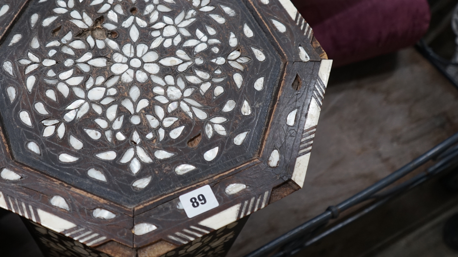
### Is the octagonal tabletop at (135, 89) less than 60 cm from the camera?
nope

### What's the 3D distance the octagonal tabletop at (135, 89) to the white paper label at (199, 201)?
Around 152 mm, point to point.

